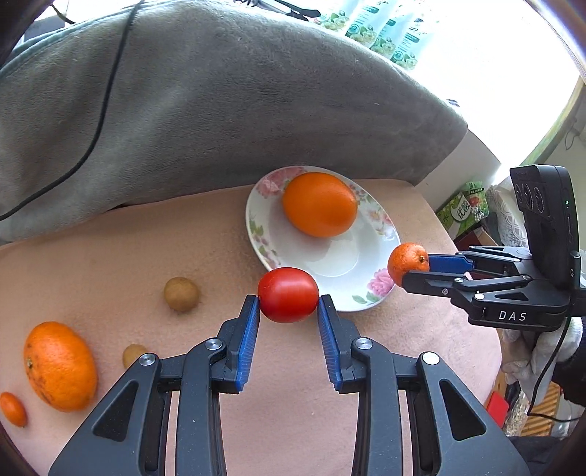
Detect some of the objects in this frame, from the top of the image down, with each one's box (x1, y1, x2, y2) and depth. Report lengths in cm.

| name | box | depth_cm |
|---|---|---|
| white floral plate | [245, 166, 400, 312] | 23.3 |
| large orange fruit | [282, 172, 357, 238] | 20.0 |

